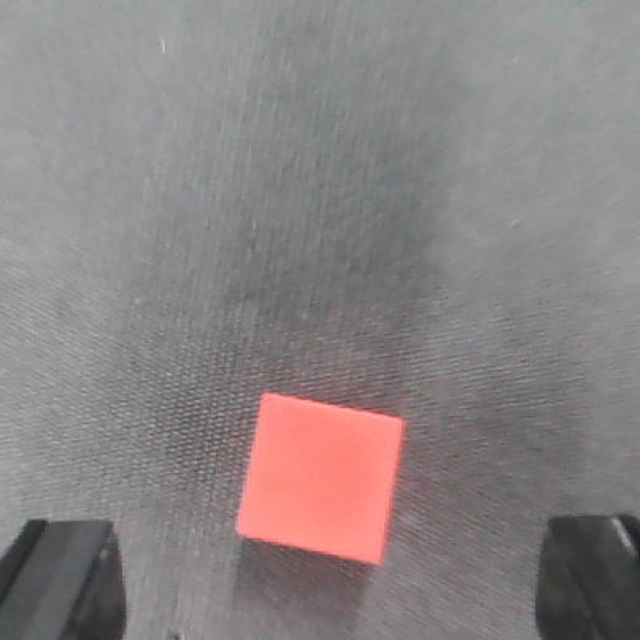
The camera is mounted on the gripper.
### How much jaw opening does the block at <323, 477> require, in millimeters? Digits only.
35

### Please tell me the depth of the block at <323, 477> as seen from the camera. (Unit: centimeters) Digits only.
18.2

